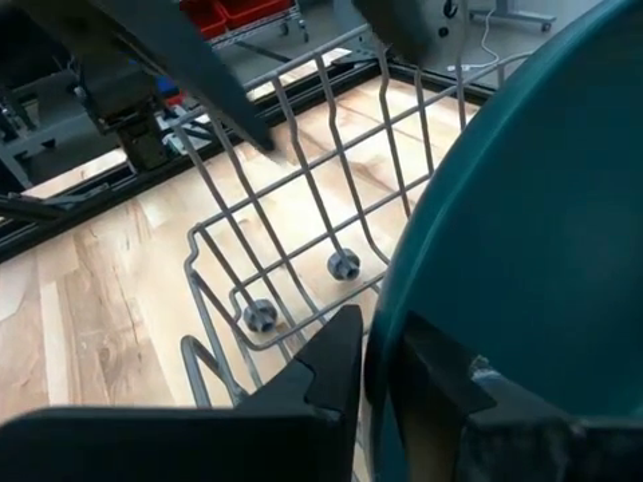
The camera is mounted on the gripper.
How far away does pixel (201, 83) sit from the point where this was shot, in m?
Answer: About 0.107m
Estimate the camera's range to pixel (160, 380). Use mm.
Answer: About 335mm
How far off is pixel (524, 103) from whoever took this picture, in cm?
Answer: About 8.1cm
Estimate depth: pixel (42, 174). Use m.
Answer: About 2.386m
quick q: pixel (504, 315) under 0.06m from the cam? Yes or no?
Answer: No
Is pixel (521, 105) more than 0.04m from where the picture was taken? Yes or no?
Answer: Yes
